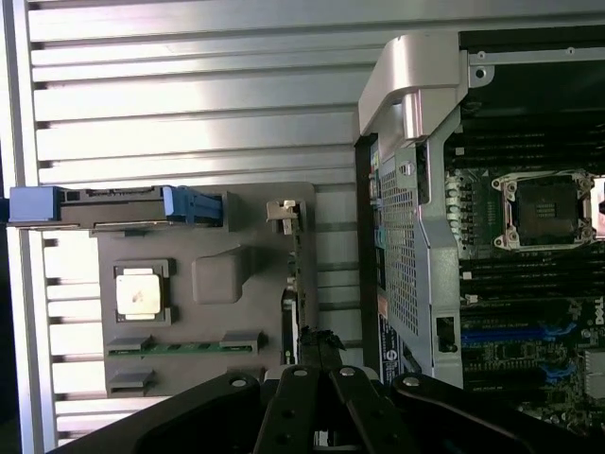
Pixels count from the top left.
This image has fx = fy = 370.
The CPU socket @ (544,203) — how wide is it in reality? I'd say 81 mm.
